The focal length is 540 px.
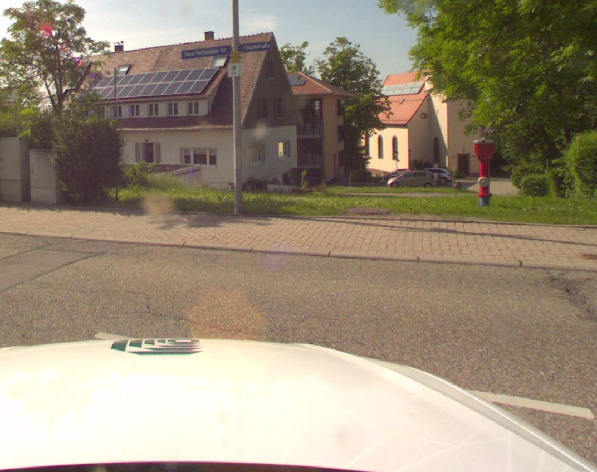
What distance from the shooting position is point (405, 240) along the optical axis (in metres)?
7.84

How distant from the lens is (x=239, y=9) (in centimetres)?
917

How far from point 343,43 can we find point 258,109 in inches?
1887

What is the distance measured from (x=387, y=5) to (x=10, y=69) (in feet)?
32.2

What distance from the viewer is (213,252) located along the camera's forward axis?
282 inches

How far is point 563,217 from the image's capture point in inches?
360

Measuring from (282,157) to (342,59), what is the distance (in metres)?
45.2

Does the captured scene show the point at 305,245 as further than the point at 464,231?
No

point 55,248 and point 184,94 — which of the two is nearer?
point 55,248

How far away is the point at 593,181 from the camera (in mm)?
16880

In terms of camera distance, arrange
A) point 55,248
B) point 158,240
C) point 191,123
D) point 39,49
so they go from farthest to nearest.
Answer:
point 191,123, point 39,49, point 158,240, point 55,248

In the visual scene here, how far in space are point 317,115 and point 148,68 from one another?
2475 cm

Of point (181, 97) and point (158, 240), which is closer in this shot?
point (158, 240)

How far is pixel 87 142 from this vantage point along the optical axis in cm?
1067

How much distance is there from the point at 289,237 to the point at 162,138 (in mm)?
29520

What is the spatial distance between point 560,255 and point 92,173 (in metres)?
8.36

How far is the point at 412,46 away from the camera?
12.6 metres

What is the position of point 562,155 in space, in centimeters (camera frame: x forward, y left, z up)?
(2047, -821, 276)

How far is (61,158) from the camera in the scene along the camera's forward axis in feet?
35.3

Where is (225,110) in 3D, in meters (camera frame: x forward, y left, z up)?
(34.11, 4.60, 7.77)

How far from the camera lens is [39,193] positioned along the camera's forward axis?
1115cm

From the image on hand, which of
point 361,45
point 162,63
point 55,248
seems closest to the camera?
point 55,248

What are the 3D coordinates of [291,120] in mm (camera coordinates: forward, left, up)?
(41515, 643, 8552)
